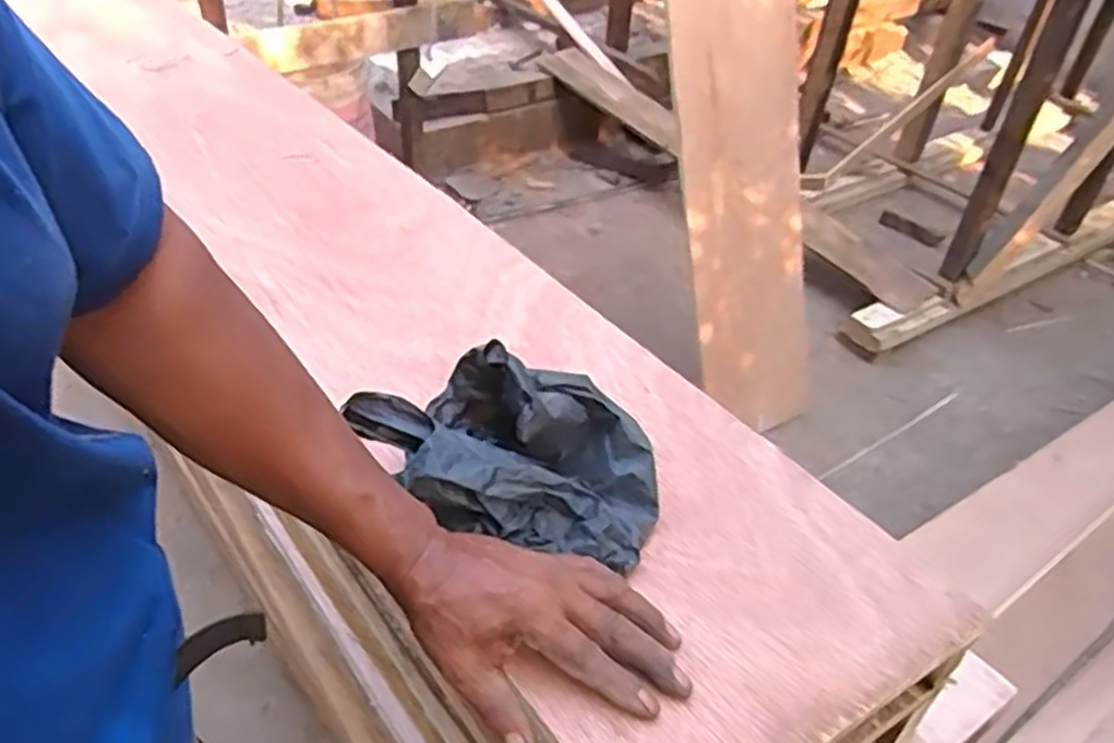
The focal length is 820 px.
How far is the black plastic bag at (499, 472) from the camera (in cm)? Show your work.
Opposite edges: (349, 397), (657, 524)
Real size ≈ 23.0 cm
Apparent size = √((657 − 349)² + (524 − 397)²) = 333 px
Depth = focal length × real size / apparent size = 820 × 23.0 / 333 = 56.6 cm
